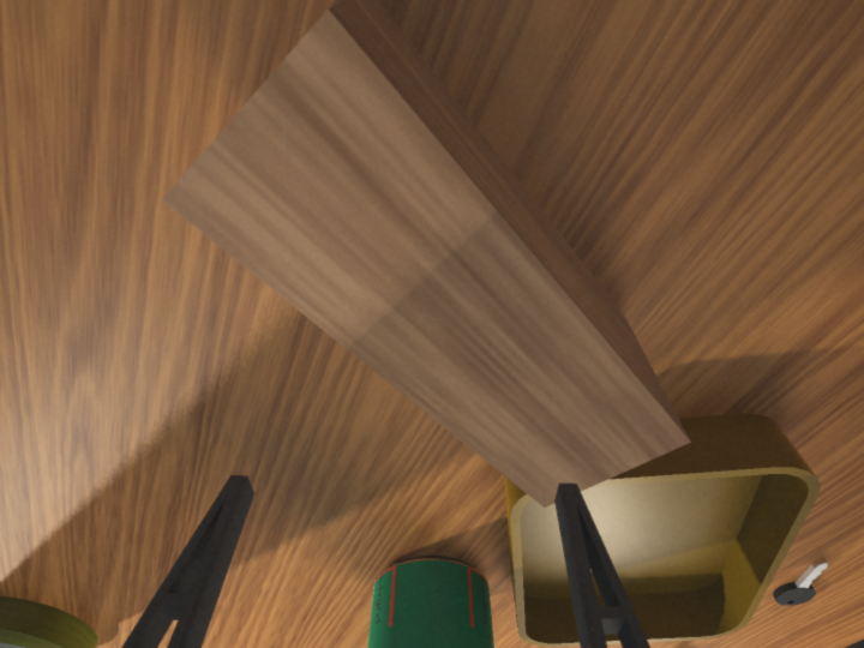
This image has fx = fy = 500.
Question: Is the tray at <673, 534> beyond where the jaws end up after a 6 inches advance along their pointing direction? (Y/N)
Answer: N

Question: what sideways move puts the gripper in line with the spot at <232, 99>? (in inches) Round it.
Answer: left 2

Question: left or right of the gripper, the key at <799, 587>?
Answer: right

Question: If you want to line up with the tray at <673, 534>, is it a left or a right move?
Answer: right

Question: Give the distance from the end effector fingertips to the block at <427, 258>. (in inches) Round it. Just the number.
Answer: 2

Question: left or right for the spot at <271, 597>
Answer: left

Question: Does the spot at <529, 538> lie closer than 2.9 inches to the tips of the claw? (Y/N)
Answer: N

